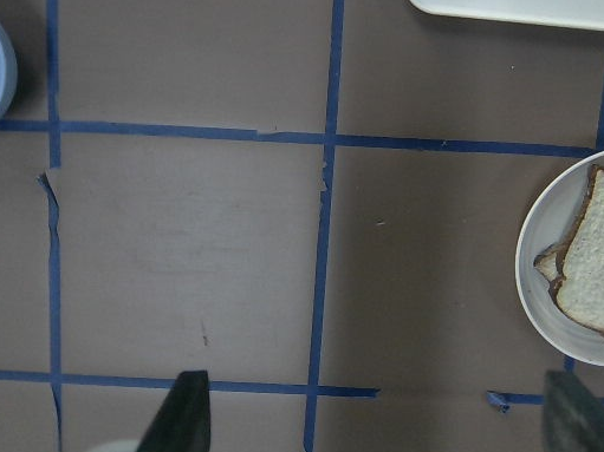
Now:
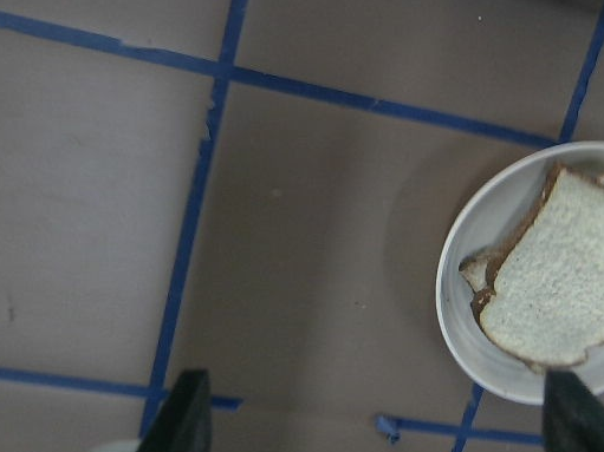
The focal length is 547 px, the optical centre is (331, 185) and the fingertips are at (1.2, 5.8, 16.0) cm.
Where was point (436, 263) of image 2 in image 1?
[513, 262]
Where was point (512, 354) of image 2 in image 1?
[589, 327]
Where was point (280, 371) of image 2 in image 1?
[406, 363]
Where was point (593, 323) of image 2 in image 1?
out of view
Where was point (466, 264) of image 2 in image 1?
[538, 260]
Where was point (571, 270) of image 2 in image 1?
out of view
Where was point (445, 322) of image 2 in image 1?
[529, 310]
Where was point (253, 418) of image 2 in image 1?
[390, 403]
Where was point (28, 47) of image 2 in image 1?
[197, 146]
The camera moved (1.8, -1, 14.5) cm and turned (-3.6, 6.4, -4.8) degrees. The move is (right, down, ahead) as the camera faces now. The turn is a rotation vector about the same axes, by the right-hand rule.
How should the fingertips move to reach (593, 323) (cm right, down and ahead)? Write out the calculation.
Same point in image 1: out of view, so can't triangulate
Depth ≈ 37.0 cm
Right of the camera = (x - centre x) · depth / focal length = (593 - 331) · 37.0 / 547 = 17.7 cm
Down from the camera = (y - centre y) · depth / focal length = (323 - 185) · 37.0 / 547 = 9.3 cm
Offset = (right, down, depth) - fingertips = (17.7, 9.3, 37.0) - (1.2, 5.8, 16.0) = (16.5, 3.5, 21.0) cm
If I closed now, would that point be between the fingertips? no
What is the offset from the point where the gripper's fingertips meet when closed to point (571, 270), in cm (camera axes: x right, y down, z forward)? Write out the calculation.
Same point in image 1: out of view, so can't triangulate
Depth ≈ 35.5 cm
Right of the camera = (x - centre x) · depth / focal length = (571 - 331) · 35.5 / 547 = 15.6 cm
Down from the camera = (y - centre y) · depth / focal length = (270 - 185) · 35.5 / 547 = 5.5 cm
Offset = (right, down, depth) - fingertips = (15.6, 5.5, 35.5) - (1.2, 5.8, 16.0) = (14.4, -0.3, 19.5) cm
If I closed now, would that point be between the fingertips? no
